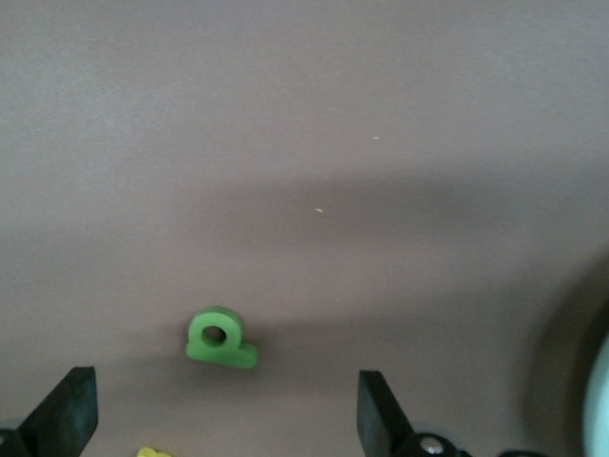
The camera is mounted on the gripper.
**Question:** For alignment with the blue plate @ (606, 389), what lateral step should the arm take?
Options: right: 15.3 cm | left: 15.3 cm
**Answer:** right: 15.3 cm

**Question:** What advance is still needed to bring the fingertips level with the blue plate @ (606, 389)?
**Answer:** 1.5 cm

